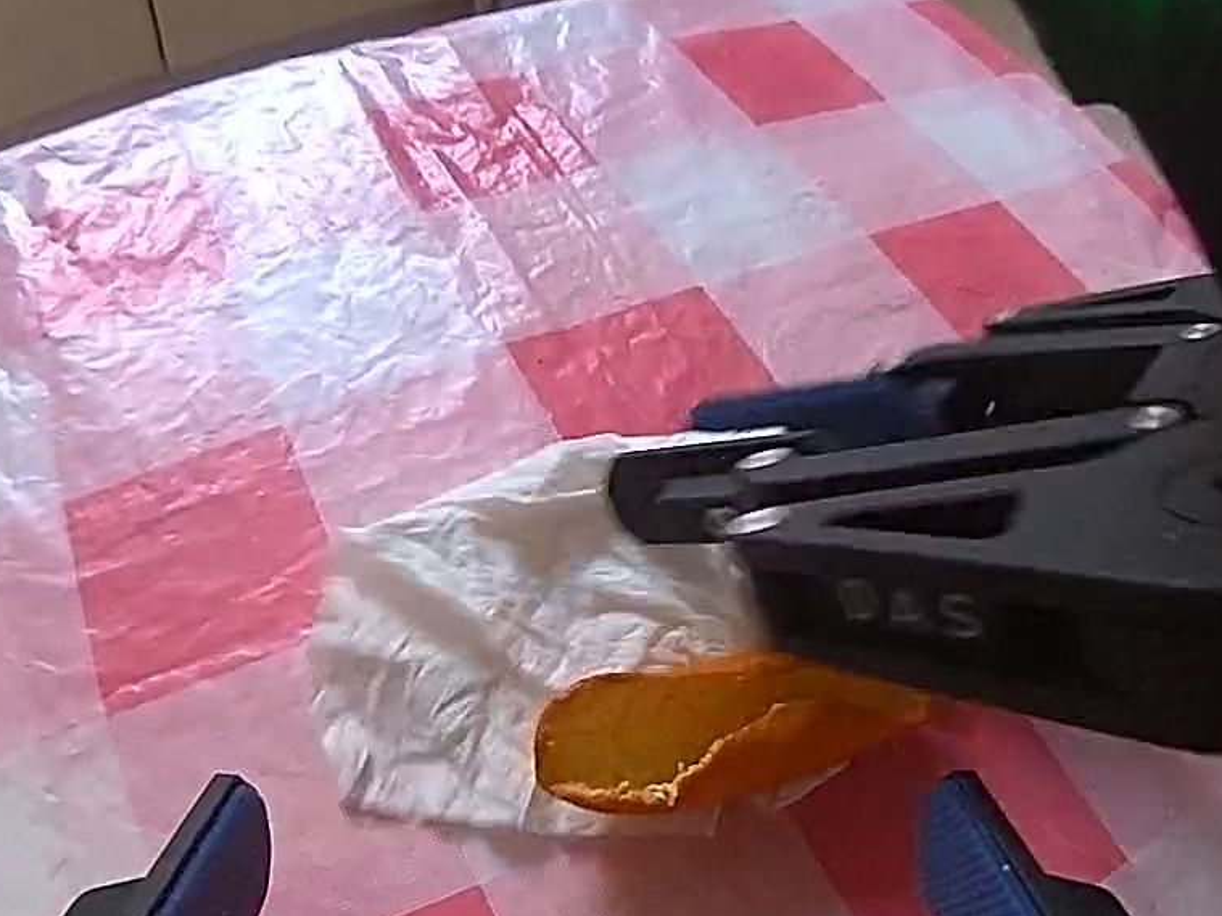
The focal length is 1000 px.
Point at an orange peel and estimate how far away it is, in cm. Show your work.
Pixel: (691, 746)
Endpoints: (722, 656), (740, 802)
Apparent size = sqrt((740 - 722)^2 + (802 - 656)^2) = 147 px
True size ≈ 2.4 cm
Distance = focal length * true size / apparent size = 1000 * 2.4 / 147 = 16.3 cm
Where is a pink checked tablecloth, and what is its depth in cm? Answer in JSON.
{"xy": [211, 319], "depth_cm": 23.6}
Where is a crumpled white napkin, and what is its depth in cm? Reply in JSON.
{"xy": [461, 641], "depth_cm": 18.3}
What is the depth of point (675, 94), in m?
0.300
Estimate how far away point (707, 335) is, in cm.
23.9
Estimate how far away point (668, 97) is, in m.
0.298
